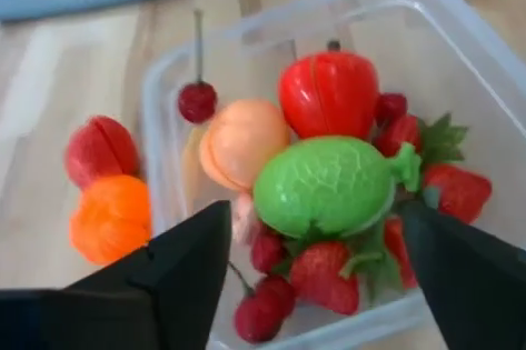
Question: Does a band rising from the image's bottom edge touch the dark red berry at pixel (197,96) before it touches the tupperware?
Answer: yes

Question: Sorting the dark red berry and the tupperware by pixel row counted from the top, smallest first, which ends up first in the list: the tupperware or the dark red berry?
Answer: the tupperware

Question: If a fog effect that thickens with distance were added to this image, which of the red strawberry at pixel (328,289) or the tupperware would stay more clearly visible?
Answer: the red strawberry

Question: Would the tupperware be in the half of this photo touching the neighbouring image if the neighbour went on the right?
Answer: yes

Question: To drag the tupperware toward the middle of the image, which side of it do you hold, left or right?
Answer: left

Question: A tool is carried from the red strawberry at pixel (328,289) straight over to the dark red berry. Does it head left or right in the picture?
Answer: left

